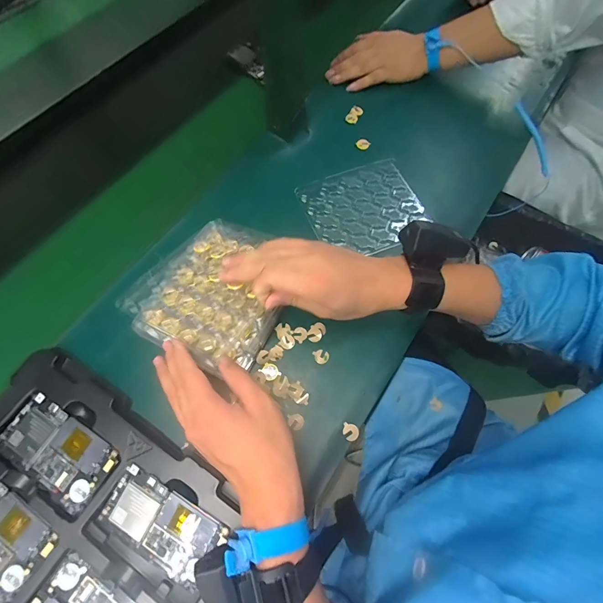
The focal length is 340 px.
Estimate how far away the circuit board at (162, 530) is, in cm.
33.5
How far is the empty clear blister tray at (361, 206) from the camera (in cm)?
50.5
